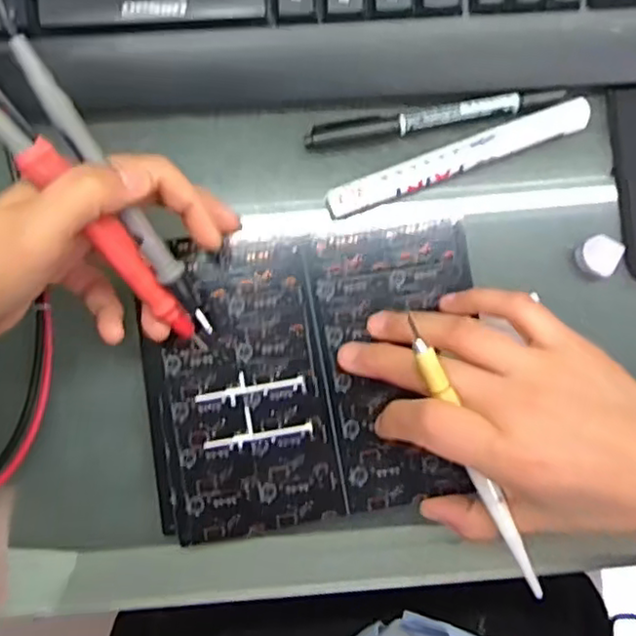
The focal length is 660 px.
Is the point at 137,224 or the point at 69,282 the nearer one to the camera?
the point at 137,224

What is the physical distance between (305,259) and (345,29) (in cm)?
11.8

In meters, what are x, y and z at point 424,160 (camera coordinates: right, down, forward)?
(0.055, -0.082, 0.343)

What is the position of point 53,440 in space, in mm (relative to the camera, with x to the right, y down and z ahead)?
(-138, 64, 345)

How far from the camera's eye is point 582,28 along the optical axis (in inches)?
13.31

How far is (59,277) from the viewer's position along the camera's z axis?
0.33 metres

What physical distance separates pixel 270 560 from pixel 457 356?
0.529 ft

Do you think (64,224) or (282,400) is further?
(282,400)

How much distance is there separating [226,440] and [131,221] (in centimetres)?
12.1

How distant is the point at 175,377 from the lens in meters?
0.34

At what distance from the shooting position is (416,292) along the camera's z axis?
34.2 cm

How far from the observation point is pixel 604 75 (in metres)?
0.34

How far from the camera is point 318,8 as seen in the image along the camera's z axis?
1.080 feet

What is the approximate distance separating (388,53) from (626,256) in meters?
0.17

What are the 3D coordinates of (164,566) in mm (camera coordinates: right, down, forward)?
(-83, 134, 358)

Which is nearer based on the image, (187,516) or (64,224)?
(64,224)

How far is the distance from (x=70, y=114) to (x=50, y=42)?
0.09 metres

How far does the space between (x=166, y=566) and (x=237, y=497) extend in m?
0.06

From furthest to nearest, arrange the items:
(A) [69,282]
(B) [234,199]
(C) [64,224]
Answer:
(B) [234,199], (A) [69,282], (C) [64,224]

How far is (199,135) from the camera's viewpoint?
352 millimetres

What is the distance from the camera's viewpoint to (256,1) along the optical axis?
1.079 feet

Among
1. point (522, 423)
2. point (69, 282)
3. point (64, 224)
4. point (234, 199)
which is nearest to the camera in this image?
point (64, 224)

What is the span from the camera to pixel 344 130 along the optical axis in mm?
348
